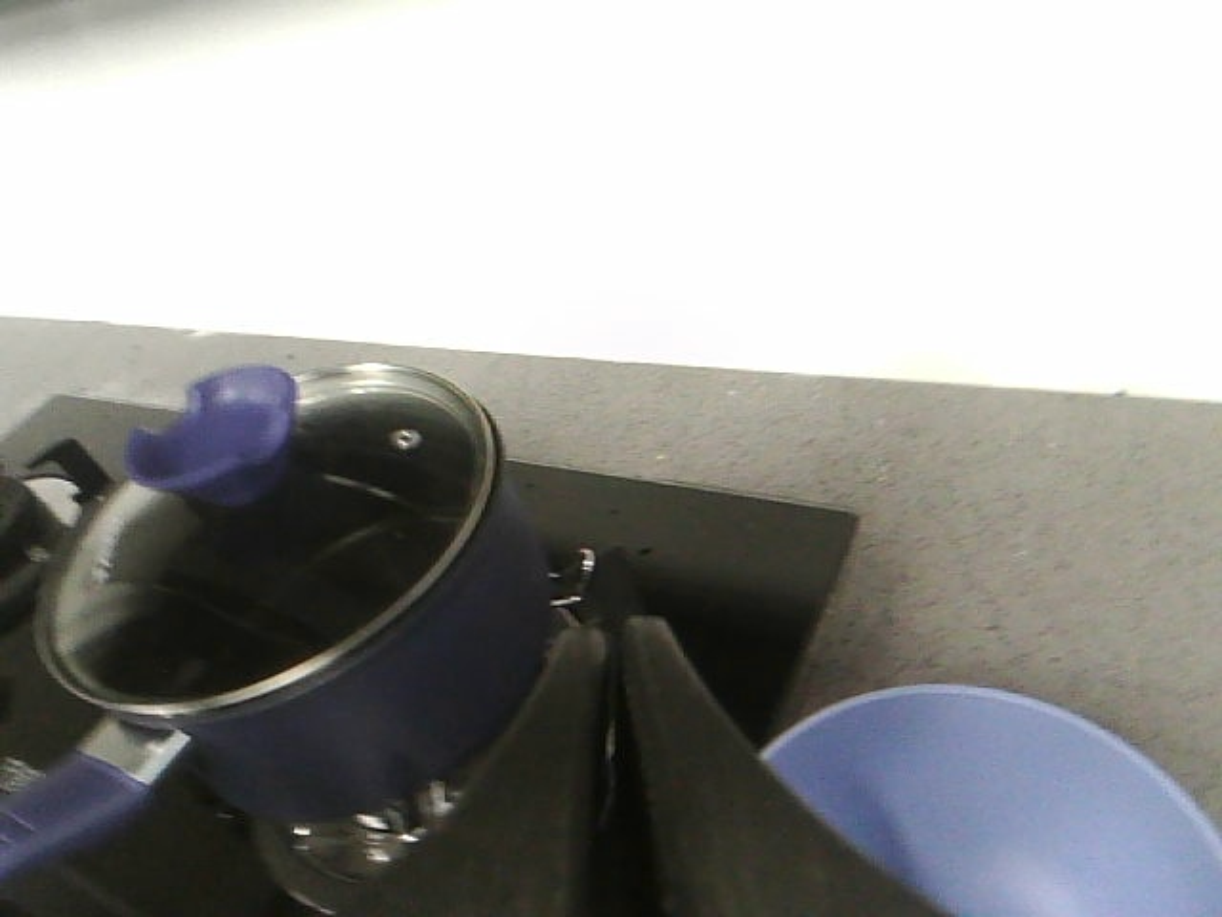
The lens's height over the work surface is 360 mm.
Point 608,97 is 179 mm above the work surface.
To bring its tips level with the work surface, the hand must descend 263 mm.
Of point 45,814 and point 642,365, point 45,814 is higher.
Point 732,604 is 0 mm above the work surface.
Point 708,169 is 136 mm above the work surface.
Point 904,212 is 108 mm above the work surface.
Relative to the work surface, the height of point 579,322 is 32 mm.
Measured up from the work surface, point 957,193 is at 117 mm.
